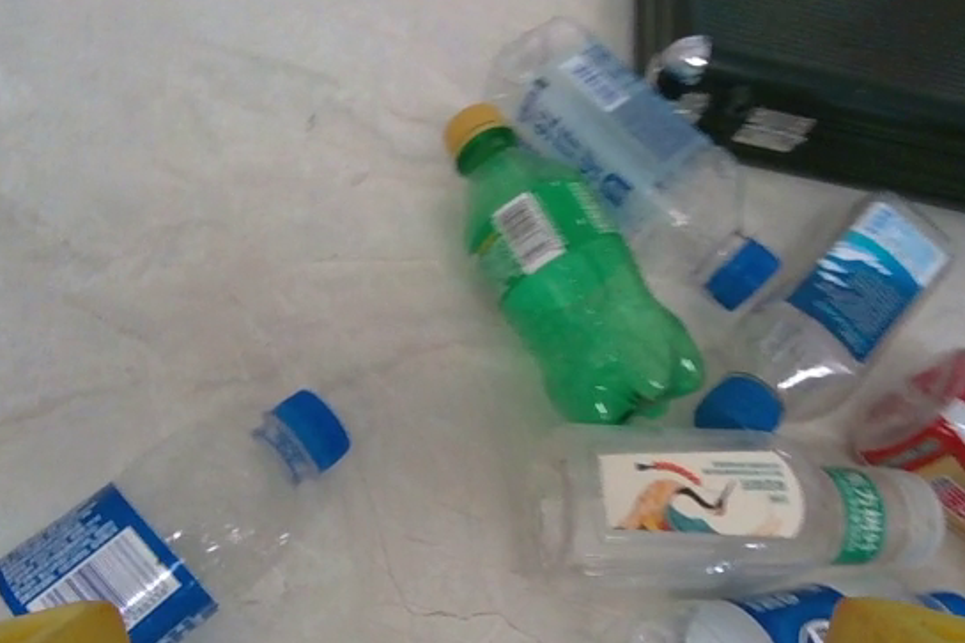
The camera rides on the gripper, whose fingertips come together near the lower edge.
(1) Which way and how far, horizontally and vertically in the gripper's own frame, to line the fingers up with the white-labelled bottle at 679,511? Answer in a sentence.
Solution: Move the gripper 7.0cm right and 7.2cm down.
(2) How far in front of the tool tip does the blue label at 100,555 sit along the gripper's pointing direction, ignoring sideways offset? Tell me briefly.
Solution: The blue label at 100,555: 9.1cm.
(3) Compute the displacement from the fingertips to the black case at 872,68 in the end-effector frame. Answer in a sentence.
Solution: Shift 20.0cm right, 6.0cm up and 30.5cm forward.
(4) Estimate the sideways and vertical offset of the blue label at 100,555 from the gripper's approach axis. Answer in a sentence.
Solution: The gripper should go 10.9cm left and 6.4cm down.
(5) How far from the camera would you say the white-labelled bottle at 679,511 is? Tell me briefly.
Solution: 23.5cm.
